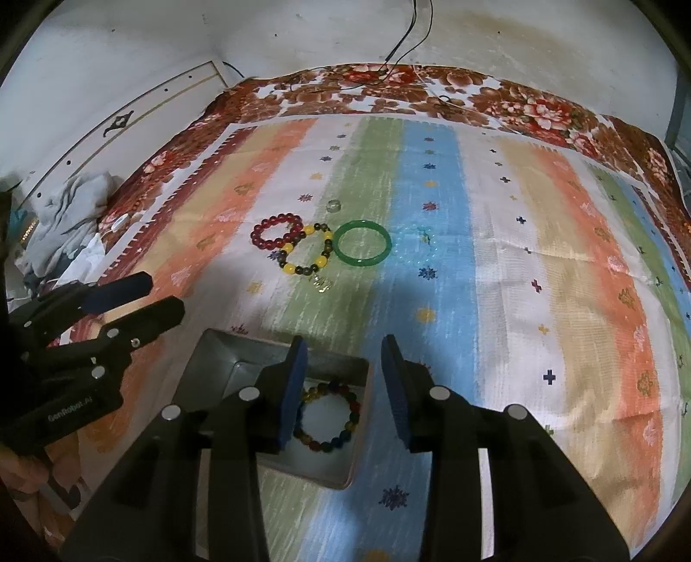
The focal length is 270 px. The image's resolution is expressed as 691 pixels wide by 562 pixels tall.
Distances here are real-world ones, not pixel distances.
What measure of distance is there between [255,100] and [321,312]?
0.900 meters

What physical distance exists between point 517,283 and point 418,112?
0.560 metres

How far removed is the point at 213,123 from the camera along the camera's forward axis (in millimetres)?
720

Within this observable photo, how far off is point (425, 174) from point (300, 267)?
0.883 feet

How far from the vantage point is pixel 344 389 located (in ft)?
0.724

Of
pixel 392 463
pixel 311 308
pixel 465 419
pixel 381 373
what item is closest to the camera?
pixel 465 419

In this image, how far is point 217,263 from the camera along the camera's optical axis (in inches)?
13.19

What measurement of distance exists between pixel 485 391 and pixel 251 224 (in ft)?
1.216

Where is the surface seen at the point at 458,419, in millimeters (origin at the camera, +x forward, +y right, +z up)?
(63, 32, -40)

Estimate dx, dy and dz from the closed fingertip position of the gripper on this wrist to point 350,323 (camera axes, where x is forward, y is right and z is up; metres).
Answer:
(0.137, 0.003, -0.008)

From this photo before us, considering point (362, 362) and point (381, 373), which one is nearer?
point (362, 362)

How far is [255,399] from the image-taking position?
0.241ft

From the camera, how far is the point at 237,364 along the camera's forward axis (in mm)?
239

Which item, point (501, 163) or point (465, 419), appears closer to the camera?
point (465, 419)

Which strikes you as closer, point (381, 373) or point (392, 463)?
point (392, 463)

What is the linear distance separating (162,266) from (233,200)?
0.171 meters

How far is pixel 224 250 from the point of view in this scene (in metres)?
0.350

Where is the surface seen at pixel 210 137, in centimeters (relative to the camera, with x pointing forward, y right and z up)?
(66.1, -42.2, 44.3)

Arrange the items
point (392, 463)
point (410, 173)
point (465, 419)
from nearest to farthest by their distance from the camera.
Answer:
point (465, 419)
point (392, 463)
point (410, 173)

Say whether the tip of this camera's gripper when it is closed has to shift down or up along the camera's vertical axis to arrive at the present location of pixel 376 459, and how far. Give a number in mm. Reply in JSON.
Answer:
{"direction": "down", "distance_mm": 111}

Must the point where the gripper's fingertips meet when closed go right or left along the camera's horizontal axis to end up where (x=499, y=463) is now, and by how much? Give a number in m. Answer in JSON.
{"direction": "right", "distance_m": 0.043}

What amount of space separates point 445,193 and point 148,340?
1.335 feet

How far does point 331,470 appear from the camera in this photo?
7.03 inches

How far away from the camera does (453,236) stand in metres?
0.322

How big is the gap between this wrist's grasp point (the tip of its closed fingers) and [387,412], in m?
0.116

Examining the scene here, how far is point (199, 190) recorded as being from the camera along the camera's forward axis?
0.475 metres

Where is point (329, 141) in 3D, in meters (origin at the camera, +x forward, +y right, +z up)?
(0.519, -0.035, 0.299)
